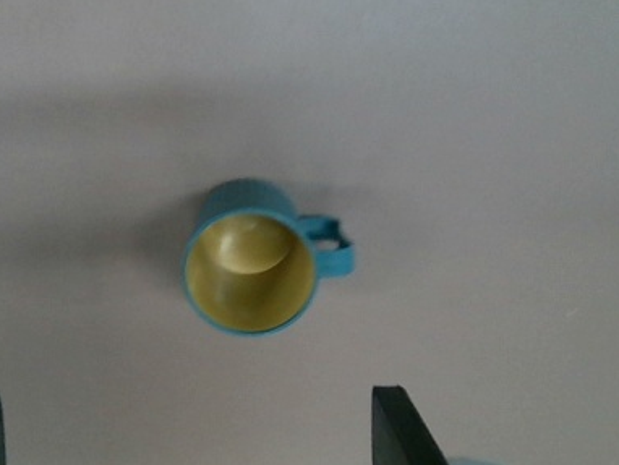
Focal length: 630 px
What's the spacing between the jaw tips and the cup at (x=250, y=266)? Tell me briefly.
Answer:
About 30.6 centimeters straight-line.
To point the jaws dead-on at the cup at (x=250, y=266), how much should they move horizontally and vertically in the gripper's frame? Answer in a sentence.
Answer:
Shift 2.9 centimeters right and 4.7 centimeters down.
